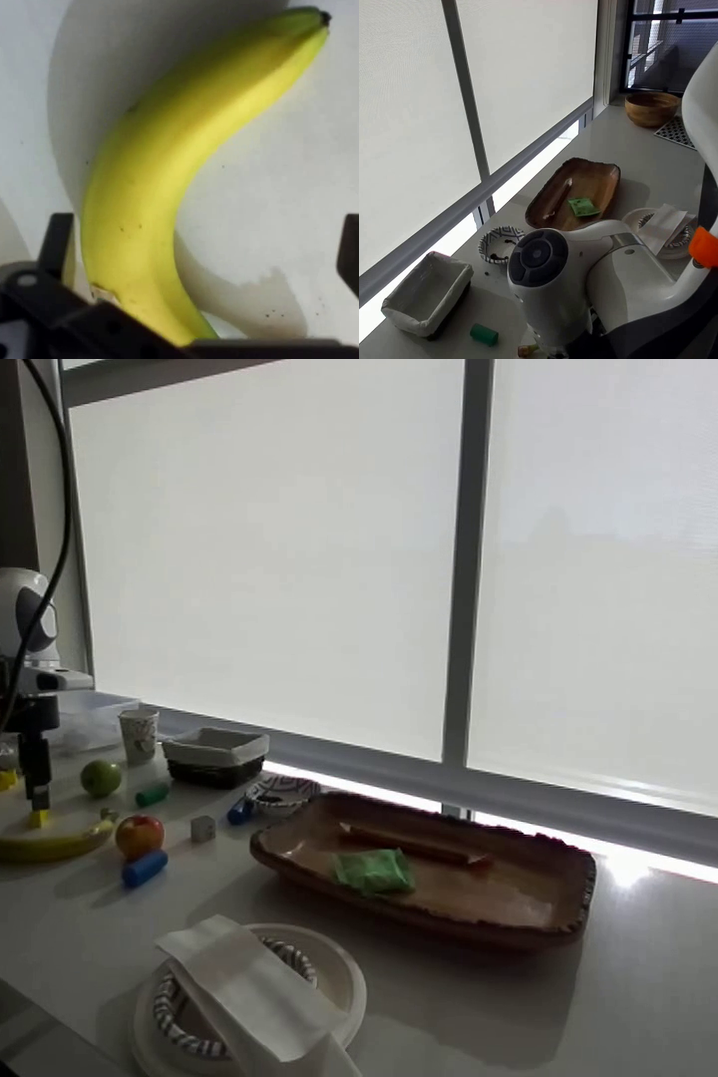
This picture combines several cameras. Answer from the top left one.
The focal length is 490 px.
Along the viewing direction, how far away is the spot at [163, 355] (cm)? 8.4
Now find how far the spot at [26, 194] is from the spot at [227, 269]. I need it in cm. 10.7
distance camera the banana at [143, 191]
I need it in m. 0.203
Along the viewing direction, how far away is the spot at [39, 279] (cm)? 11.3
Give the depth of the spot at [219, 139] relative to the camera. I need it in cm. 19.8
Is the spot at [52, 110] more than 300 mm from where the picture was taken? no
